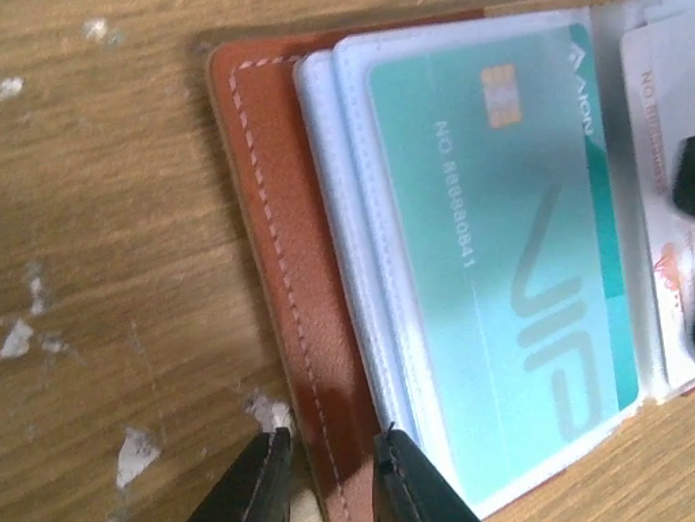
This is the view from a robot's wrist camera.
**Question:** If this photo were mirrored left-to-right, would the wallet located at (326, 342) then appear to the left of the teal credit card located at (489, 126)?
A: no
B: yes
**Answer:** A

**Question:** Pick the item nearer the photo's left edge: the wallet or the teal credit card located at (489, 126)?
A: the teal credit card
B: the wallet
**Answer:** B

